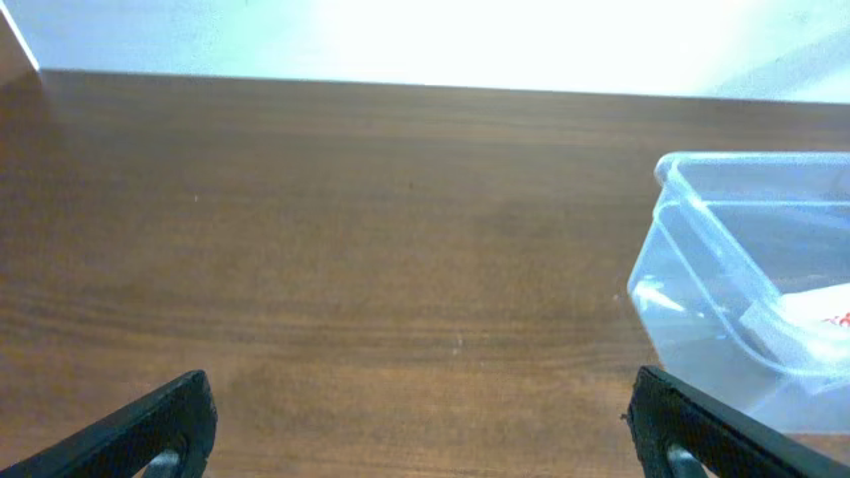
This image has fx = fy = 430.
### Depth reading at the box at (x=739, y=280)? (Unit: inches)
7.3

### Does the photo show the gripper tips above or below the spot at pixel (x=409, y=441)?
above

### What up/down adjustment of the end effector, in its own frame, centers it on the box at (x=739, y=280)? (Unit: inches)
down 1.0

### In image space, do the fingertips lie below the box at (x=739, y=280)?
yes

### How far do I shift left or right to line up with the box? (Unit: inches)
right 5.4

